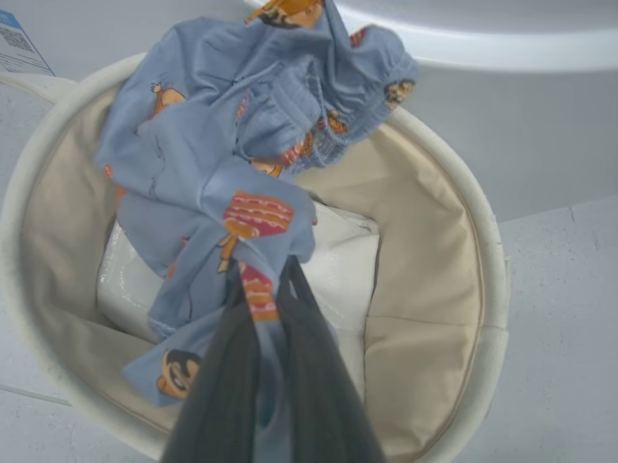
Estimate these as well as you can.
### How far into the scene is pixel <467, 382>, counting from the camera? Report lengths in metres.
~0.197 metres.

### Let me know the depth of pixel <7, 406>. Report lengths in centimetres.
~29.9 centimetres.

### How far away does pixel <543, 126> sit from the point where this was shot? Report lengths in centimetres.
~21.9 centimetres.

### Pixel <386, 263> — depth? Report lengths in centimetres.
~27.9 centimetres.

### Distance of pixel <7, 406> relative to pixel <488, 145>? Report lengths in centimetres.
~52.2 centimetres.

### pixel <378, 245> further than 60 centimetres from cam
No.

